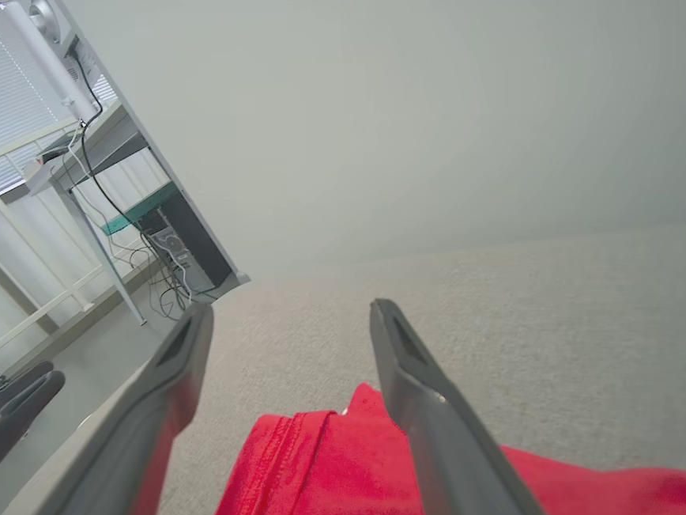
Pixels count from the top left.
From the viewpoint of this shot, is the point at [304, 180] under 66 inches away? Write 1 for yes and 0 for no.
1
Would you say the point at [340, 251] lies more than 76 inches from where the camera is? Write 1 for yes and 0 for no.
0
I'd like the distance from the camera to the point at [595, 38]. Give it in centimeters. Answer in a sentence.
The camera sees the point at [595, 38] at a depth of 48.3 centimeters.
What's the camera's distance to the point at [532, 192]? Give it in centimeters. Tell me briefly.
The depth of the point at [532, 192] is 60.9 centimeters.
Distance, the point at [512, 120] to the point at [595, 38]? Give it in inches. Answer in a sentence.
The straight-line distance between the point at [512, 120] and the point at [595, 38] is 4.7 inches.
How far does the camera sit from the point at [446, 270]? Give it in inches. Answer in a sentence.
From the viewpoint of this photo, the point at [446, 270] is 15.2 inches away.
